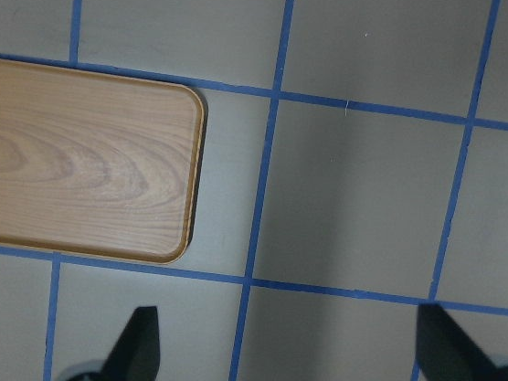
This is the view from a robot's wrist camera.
### Sideways distance, fingertips to the tray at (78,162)? Measure in cm. Round it. Leave out the unit. Count right as positive.
-22

### Going by the picture from the wrist, should the gripper shift up or shift down to point at the tray?
up

### If we only count the gripper's forward direction, how far is the tray from the fingertips? Measure in cm. Round it. Leave out the unit.
35

